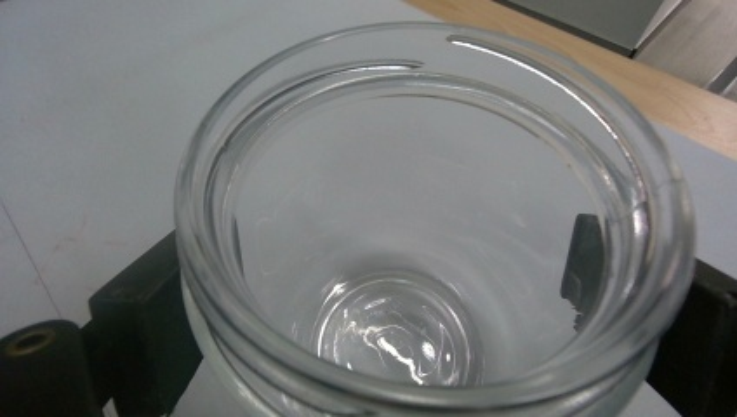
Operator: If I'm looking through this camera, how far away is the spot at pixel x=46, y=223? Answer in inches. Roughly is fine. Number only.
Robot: 7
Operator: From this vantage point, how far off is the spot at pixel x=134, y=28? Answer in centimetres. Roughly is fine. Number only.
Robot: 27
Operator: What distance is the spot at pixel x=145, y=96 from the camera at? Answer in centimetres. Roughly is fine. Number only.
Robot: 23
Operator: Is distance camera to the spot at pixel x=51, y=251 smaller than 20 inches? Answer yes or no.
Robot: Yes
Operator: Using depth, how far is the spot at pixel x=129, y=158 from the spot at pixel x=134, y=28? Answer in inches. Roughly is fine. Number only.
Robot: 5
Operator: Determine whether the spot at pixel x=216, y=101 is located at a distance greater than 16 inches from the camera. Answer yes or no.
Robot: No
